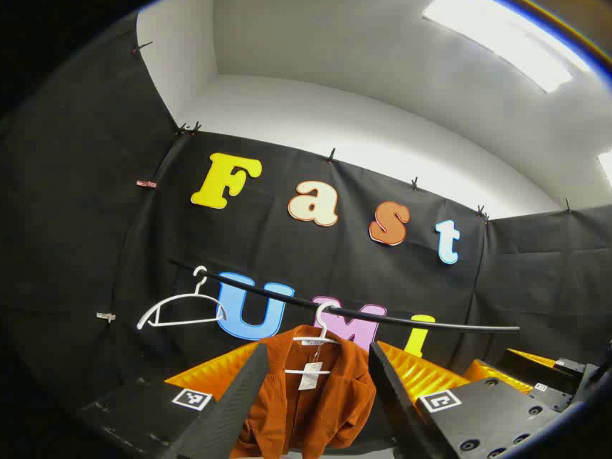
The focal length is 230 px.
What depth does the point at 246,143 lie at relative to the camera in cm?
113.9

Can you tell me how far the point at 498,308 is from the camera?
774 mm

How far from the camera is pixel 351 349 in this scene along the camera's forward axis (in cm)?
44.1

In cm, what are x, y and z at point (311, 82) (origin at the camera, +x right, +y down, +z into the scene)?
(2.4, -177.2, 193.9)

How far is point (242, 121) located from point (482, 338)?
2.522 meters

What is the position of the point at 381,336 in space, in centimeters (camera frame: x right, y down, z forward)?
(35.3, 57.5, 92.1)

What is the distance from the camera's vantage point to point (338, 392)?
0.387 meters

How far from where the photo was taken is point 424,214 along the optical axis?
3.694 feet

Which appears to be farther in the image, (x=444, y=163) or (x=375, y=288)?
(x=444, y=163)

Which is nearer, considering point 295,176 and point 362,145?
point 295,176

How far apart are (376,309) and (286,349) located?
2.309 ft

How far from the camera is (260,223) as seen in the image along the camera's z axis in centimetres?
100.4

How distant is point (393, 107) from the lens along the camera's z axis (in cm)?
188.5

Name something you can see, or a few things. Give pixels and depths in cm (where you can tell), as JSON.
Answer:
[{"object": "empty white hanger", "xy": [181, 310]}, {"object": "black rail", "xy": [363, 315], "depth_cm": 41.6}, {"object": "rust-orange garment", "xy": [310, 397], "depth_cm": 38.9}]

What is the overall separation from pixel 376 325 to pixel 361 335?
0.087 metres

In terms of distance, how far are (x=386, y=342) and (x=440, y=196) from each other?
0.989 meters

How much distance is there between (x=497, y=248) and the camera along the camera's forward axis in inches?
39.07

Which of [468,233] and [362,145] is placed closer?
[468,233]
